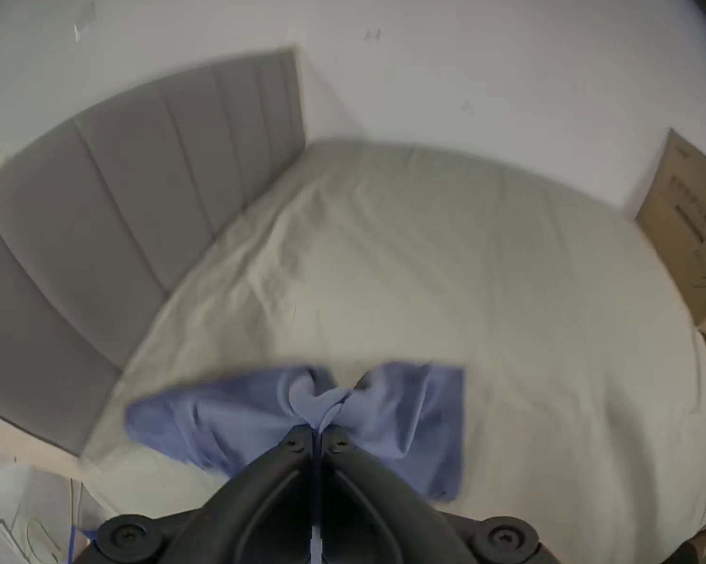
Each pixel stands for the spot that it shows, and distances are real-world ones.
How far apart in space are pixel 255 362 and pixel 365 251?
27.7 centimetres

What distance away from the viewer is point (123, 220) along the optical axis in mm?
289

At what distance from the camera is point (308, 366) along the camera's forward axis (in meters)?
0.339

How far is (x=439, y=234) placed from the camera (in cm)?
54.0

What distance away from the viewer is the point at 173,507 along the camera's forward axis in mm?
192

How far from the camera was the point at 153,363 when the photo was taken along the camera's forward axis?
32.8cm

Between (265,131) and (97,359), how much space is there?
0.659m

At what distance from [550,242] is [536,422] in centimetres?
45.6

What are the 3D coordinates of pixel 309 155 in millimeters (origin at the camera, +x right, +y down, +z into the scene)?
(-138, -443, 874)

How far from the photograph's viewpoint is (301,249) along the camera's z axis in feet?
1.649

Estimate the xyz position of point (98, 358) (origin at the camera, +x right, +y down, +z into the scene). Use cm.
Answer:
(-36.0, 10.1, 25.8)

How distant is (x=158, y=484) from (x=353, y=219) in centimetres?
57.7

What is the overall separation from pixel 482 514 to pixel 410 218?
541 millimetres

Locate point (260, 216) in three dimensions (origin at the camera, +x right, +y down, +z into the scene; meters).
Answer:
(-0.211, -0.158, 0.595)

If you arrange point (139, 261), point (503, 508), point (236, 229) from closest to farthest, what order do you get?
1. point (503, 508)
2. point (139, 261)
3. point (236, 229)

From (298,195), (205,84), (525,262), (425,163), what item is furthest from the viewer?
(425,163)

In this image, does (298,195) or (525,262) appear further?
(298,195)

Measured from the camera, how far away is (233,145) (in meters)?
0.522

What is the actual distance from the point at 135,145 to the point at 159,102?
0.088 metres

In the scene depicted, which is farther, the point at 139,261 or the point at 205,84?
the point at 205,84

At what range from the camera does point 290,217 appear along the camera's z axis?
22.88 inches

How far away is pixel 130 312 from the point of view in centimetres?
32.3
